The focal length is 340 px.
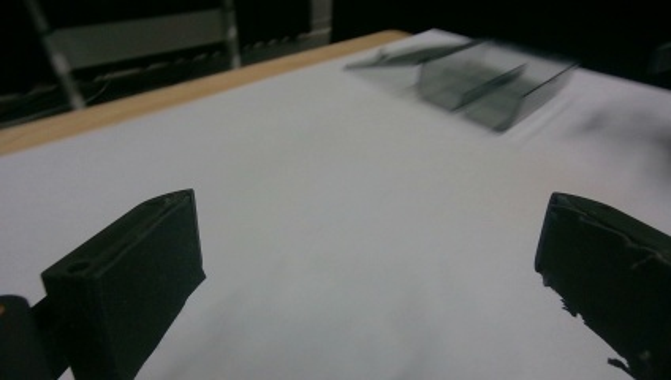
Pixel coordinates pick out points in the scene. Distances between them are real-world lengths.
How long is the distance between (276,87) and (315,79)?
0.190ft

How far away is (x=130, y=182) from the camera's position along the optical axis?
0.274m

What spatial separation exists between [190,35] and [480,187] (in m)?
1.774

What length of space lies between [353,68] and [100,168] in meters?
0.349

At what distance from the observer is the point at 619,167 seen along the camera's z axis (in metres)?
0.335

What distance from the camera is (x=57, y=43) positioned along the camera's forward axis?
137.6cm

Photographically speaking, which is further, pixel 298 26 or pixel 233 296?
pixel 298 26

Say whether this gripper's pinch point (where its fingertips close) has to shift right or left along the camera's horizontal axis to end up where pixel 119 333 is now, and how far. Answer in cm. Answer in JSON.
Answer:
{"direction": "left", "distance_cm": 4.9}

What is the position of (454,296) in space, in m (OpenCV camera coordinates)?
(0.073, 0.065, 0.209)

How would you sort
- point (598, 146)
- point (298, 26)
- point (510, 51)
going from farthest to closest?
point (298, 26) > point (510, 51) > point (598, 146)

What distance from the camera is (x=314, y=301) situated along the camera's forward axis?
20.1cm

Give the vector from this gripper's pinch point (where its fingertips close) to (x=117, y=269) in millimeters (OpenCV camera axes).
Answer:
(-49, 7, -52)

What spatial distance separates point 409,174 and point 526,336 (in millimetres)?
154

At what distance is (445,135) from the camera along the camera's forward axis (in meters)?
0.364

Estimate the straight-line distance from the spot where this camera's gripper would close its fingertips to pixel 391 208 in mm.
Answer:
160

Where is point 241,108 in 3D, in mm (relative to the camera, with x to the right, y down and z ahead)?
(-106, -92, 385)

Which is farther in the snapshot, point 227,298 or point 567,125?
point 567,125

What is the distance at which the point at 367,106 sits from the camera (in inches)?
16.02

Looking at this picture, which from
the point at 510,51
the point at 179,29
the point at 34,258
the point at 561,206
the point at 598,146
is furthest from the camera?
the point at 179,29

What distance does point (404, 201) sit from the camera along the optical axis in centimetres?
27.6

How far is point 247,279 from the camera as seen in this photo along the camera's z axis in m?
0.210

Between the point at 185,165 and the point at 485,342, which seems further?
the point at 185,165

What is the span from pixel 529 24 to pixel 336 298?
2.549ft

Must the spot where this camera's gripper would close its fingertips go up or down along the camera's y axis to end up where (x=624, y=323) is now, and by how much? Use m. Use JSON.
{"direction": "down", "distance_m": 0.018}

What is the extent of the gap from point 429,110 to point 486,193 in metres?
0.155

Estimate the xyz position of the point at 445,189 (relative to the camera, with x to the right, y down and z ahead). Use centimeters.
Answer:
(9.3, -0.1, 29.2)

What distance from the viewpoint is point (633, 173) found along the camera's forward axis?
328 mm
